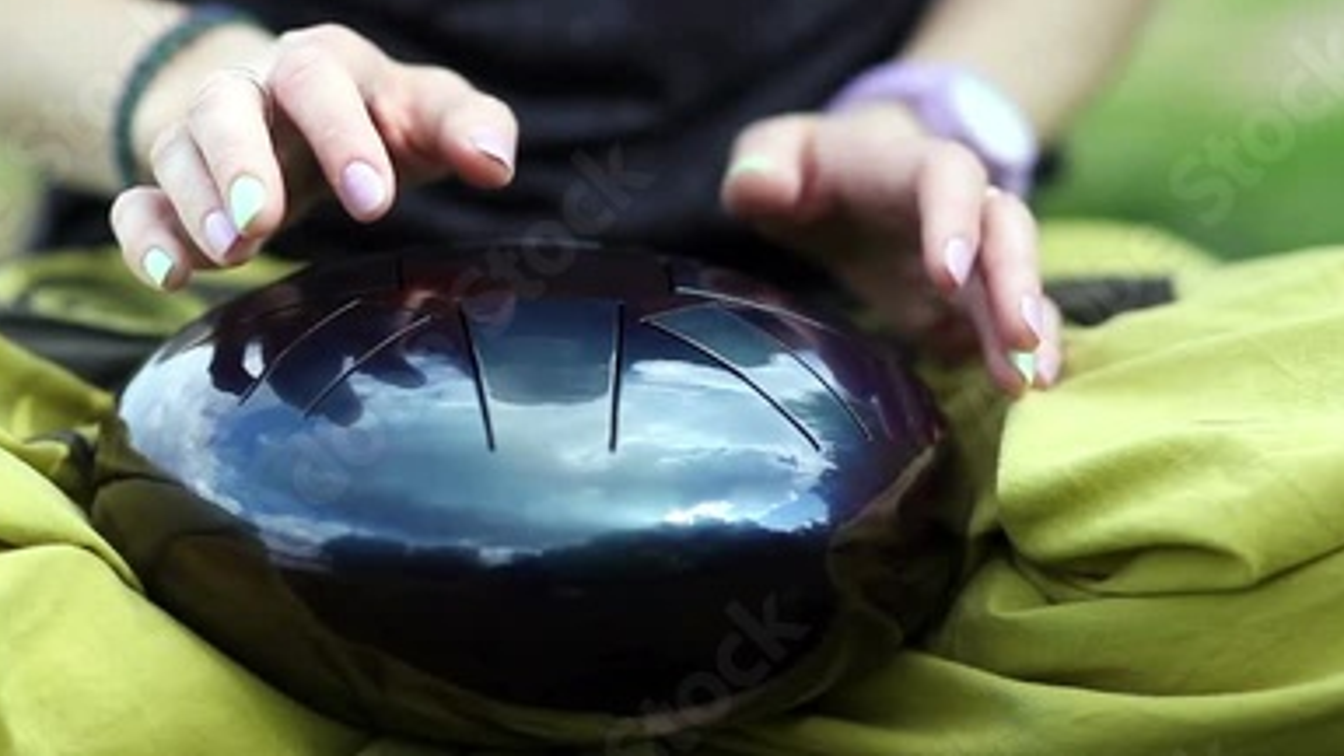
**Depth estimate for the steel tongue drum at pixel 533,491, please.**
85.7 cm.

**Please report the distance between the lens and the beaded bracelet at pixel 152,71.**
106.3 cm.

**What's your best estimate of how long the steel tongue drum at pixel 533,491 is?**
21.3 cm.

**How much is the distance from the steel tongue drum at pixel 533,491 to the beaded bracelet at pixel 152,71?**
26.1 cm.

